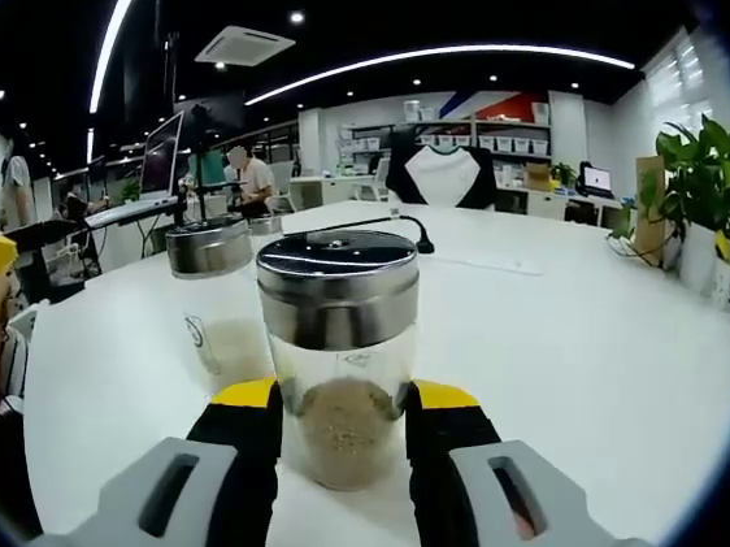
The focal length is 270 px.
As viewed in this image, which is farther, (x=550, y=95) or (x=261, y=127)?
(x=261, y=127)

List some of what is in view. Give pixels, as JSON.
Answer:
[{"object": "white table", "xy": [581, 377]}, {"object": "glass seasoning bottle", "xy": [340, 377]}]

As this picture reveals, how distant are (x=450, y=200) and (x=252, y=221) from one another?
0.89 meters

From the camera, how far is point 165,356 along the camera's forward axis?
0.655 feet

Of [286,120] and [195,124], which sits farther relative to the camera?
[286,120]

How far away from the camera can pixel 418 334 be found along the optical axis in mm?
247

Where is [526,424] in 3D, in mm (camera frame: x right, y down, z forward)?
(108, 100, 137)

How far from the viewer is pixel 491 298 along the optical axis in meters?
0.30

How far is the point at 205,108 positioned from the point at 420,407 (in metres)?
2.18

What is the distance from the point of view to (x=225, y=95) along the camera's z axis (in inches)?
60.20

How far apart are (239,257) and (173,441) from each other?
0.11 metres

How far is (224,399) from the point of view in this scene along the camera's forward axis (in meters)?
0.08

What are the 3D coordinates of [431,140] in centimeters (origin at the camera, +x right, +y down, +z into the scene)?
(131.2, -249.5, 467.8)

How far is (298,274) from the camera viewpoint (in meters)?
0.07

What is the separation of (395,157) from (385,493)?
117.1 centimetres

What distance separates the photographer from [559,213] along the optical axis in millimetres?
2028

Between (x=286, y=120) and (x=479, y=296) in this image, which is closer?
(x=479, y=296)

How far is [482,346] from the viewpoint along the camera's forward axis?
22.3 cm
